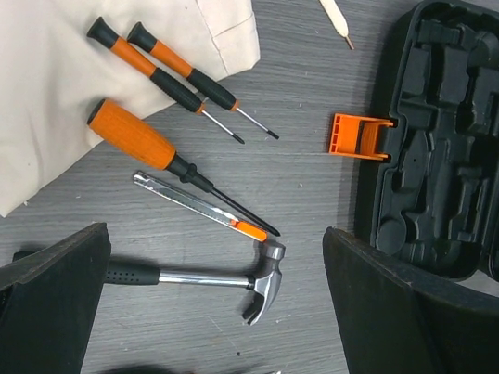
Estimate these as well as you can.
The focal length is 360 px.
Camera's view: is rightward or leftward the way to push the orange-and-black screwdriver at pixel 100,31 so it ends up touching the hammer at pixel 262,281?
Rightward

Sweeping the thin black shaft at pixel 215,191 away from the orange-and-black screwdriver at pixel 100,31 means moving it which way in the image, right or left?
Right

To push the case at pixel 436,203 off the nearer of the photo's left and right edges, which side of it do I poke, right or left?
Left

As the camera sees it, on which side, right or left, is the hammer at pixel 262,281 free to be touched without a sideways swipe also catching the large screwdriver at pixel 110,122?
Right

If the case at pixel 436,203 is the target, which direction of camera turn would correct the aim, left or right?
Right

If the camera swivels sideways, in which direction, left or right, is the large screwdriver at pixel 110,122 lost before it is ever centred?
Right

